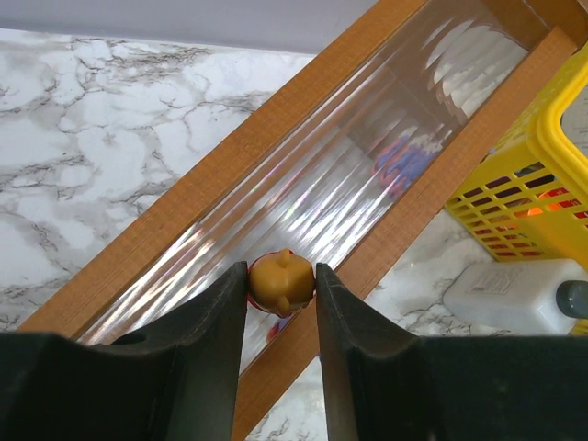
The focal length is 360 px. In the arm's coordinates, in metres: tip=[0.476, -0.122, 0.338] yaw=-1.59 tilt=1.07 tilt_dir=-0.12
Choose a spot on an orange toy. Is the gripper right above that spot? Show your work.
Orange toy: at (280, 276)
Where the gripper would land: (281, 270)
Offset right in the image ≈ -0.003 m
Offset up in the image ≈ -0.003 m
Image right, in the arm's axes = (cos(yaw), sin(yaw)) = (cos(-1.59), sin(-1.59)) = (-0.019, -1.000)
Image up, in the arm's axes = (-sin(yaw), cos(yaw)) = (1.000, -0.019)
Move = offset right × image right + offset up × image up = -0.003 × (-0.019, -1.000) + (-0.003) × (1.000, -0.019) = (-0.003, 0.003) m
New position = tip + move = (0.476, -0.122) + (-0.003, 0.003) = (0.473, -0.119) m
Distance to move = √((-0.003)² + 0.003²) = 0.004 m
Lined up (within 0.02 m)? 0.004 < 0.02, so yes
